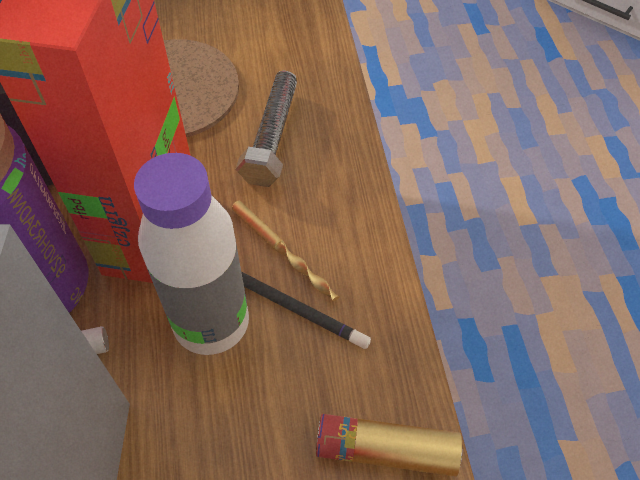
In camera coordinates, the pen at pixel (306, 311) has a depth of 38.6 centimeters.
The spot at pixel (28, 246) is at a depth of 32.8 centimeters.
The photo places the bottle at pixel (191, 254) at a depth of 29.8 centimeters.
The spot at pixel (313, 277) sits 39.9 centimeters from the camera.
